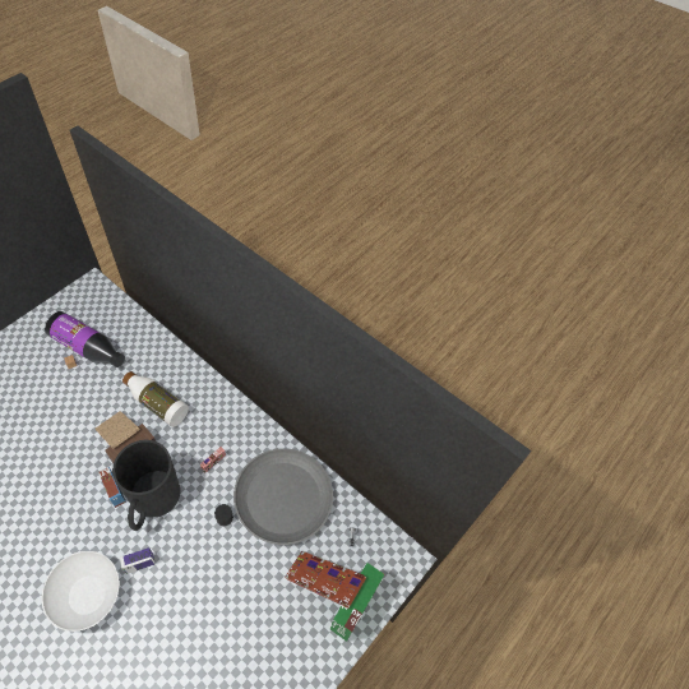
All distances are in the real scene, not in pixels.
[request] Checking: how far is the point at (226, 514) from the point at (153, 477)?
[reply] 0.164 meters.
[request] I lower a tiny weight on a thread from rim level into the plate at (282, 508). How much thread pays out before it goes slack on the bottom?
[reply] 0.016 meters.
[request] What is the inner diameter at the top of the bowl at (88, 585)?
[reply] 0.119 meters.
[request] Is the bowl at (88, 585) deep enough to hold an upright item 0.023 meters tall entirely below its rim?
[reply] Yes.
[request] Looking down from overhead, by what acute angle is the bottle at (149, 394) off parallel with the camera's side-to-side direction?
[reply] 35 degrees.
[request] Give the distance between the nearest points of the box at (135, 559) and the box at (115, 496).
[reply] 0.101 meters.
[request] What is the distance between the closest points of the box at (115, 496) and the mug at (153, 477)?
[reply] 0.007 meters.
